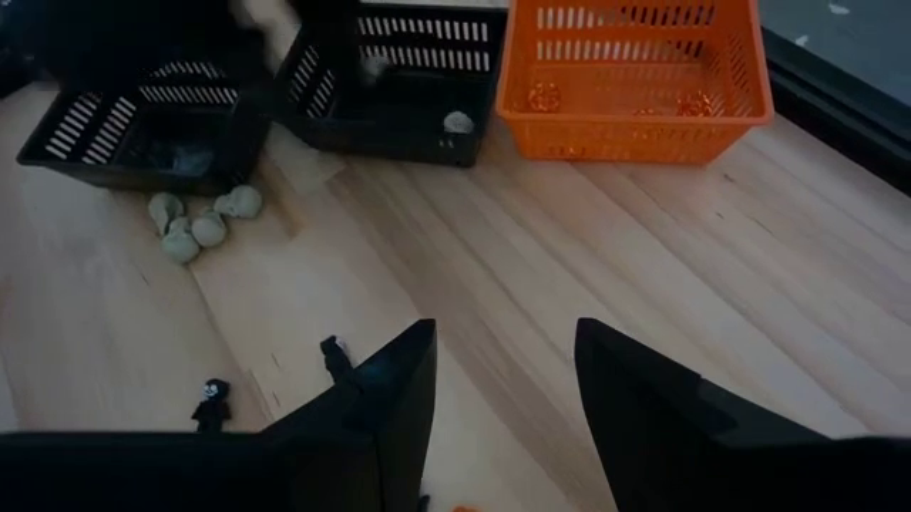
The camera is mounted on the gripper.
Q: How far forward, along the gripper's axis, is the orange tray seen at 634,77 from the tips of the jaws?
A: The orange tray seen at 634,77 is 27.4 cm ahead.
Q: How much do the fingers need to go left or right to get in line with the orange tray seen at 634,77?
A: It comes to 11.9 cm right.
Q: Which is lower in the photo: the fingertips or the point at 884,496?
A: The point at 884,496 is lower in the photo.
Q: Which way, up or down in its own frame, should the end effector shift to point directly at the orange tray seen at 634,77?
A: It's up.
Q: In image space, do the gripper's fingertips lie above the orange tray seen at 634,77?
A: No.
